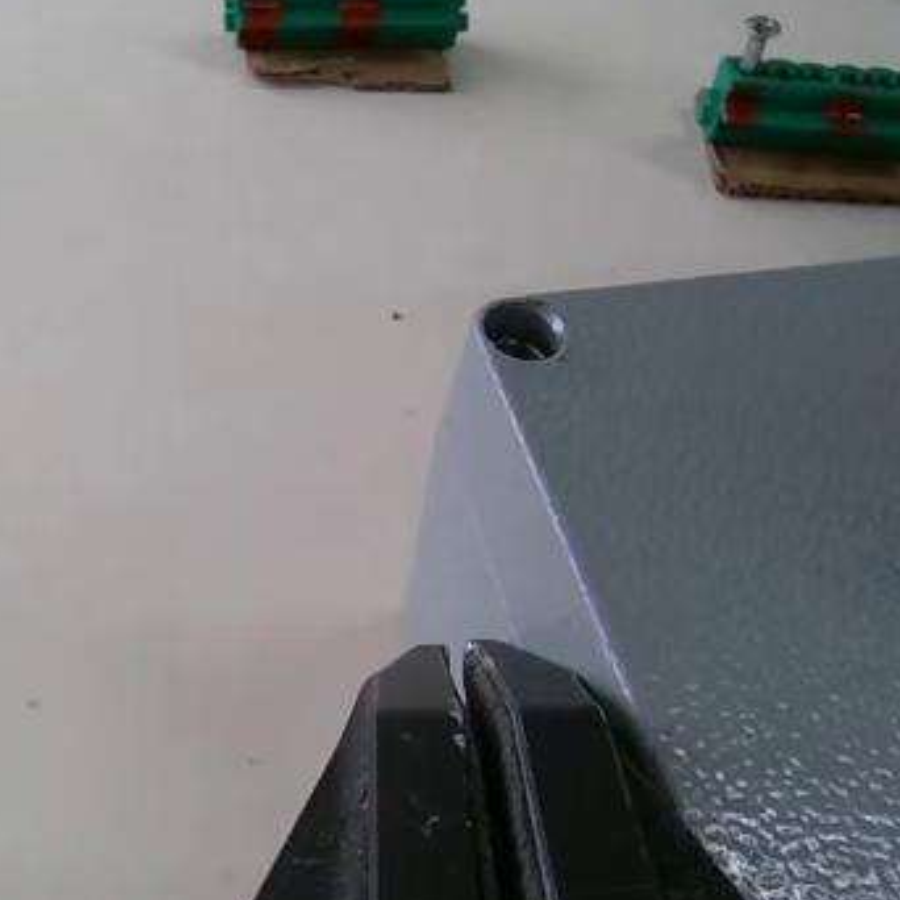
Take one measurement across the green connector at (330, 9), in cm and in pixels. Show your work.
True size ≈ 4.9 cm
Edges: (225, 9), (464, 9)
Size in the image = 464 - 225 = 239 px
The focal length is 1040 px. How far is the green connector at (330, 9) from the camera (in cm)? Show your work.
Depth = focal length × true size / size in the image = 1040 × 4.9 / 239 = 21.3 cm
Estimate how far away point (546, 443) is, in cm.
9.4
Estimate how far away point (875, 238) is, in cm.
20.1
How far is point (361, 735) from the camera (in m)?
0.08
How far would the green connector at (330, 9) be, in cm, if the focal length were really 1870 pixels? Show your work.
Depth = focal length × true size / size in the image = 1870 × 4.9 / 239 = 38.3 cm
